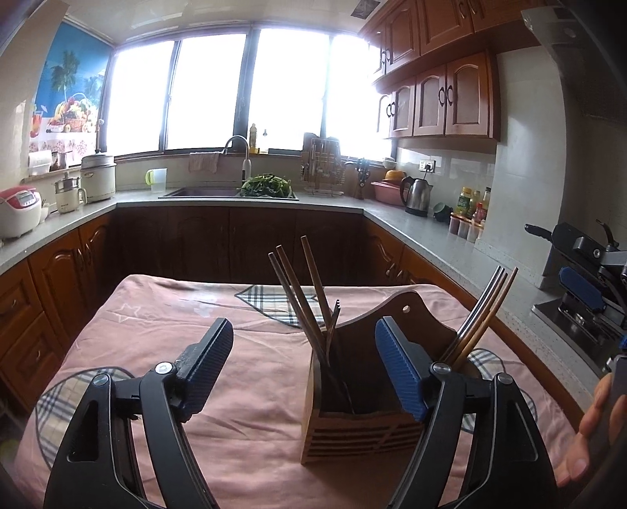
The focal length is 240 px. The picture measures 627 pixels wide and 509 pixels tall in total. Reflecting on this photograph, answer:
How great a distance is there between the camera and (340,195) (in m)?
1.620

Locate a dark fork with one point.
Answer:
(334, 325)

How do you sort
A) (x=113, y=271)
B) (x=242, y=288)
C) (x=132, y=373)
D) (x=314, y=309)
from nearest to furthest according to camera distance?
(x=132, y=373)
(x=314, y=309)
(x=242, y=288)
(x=113, y=271)

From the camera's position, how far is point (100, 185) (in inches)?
41.65

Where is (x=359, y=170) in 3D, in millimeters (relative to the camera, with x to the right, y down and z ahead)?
(400, -606, 1583)

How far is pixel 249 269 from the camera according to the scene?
52.99 inches

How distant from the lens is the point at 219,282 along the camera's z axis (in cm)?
135.1

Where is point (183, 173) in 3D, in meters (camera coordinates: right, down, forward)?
(-0.882, -0.620, 1.574)

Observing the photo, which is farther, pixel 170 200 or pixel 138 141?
pixel 138 141

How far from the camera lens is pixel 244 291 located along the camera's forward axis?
1.636 ft

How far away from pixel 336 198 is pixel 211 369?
1.524 metres

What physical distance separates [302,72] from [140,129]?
4.787 feet

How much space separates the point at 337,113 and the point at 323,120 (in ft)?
0.454

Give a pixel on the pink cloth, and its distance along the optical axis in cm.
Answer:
(165,313), 38.7 cm

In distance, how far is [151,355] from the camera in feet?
0.951

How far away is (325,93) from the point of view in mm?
1657

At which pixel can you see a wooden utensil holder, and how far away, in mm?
(361, 427), 149 mm

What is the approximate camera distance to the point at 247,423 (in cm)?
22.6

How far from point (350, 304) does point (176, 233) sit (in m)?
1.084

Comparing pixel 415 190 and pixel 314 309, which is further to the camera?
pixel 415 190
